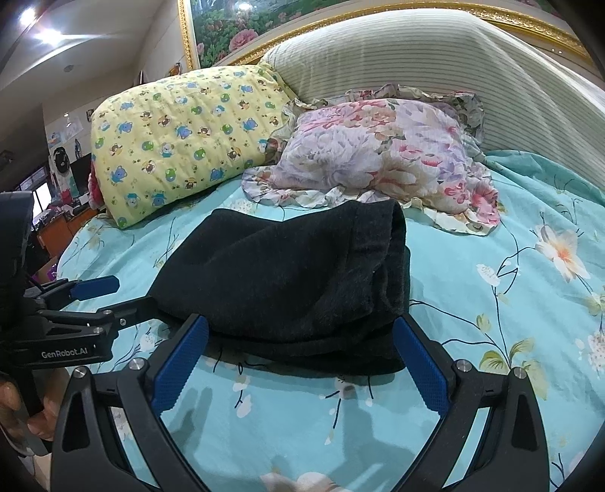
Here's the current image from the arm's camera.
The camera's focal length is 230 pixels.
Estimate the distance between the camera and the spot at <148, 367>. (in mm) Just the number. Answer: 64
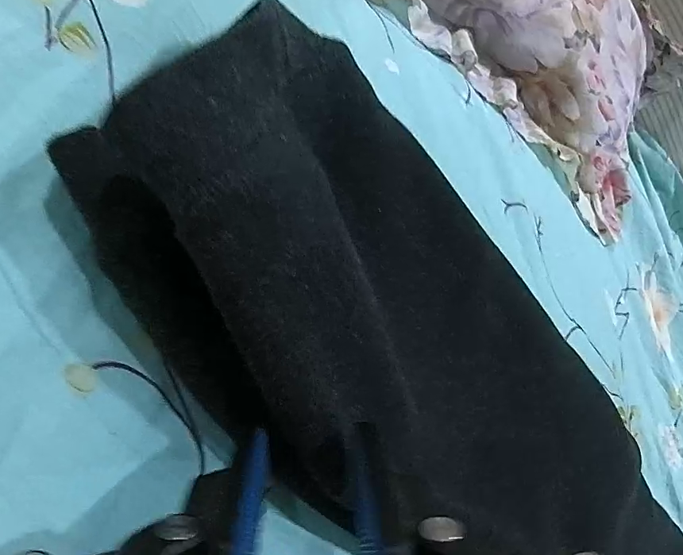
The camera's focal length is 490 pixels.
Estimate the distance between the camera and the spot at <349, 32>. (in mm) Just the number. Answer: 274
